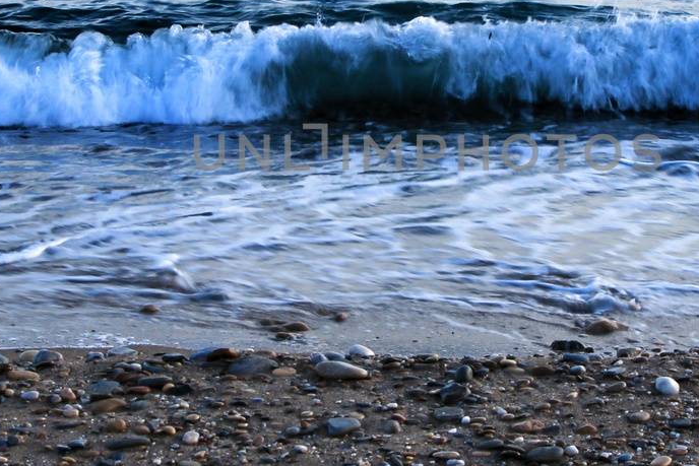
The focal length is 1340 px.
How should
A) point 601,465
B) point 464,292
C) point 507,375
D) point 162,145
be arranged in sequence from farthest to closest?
1. point 162,145
2. point 464,292
3. point 507,375
4. point 601,465

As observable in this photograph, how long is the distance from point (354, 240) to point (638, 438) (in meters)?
2.47

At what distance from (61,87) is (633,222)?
4.74m

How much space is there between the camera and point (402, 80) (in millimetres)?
10096

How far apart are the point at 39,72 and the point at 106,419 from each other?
5.91 meters

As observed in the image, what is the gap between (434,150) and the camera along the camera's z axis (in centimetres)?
840

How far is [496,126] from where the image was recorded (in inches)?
360

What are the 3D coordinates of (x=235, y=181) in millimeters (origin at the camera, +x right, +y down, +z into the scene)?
(-652, -300, 7717)

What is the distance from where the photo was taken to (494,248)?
20.7 ft

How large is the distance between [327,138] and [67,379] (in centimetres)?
423

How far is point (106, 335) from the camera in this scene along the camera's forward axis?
17.5 feet

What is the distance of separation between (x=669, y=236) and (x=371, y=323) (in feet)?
5.99

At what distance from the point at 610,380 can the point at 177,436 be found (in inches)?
60.1

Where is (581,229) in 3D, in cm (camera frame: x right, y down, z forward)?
(115, -2, 656)

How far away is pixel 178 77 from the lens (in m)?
9.99

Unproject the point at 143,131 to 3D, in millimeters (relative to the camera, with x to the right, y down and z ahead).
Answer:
(-1382, -688, 9081)

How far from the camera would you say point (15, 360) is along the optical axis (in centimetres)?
501

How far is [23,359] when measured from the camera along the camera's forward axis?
501cm

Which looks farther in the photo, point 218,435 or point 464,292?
point 464,292

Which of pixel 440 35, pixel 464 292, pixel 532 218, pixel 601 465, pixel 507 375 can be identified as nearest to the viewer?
pixel 601 465

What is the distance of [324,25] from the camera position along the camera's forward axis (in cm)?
1097

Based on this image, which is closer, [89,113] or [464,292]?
[464,292]

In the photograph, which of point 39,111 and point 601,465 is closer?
point 601,465
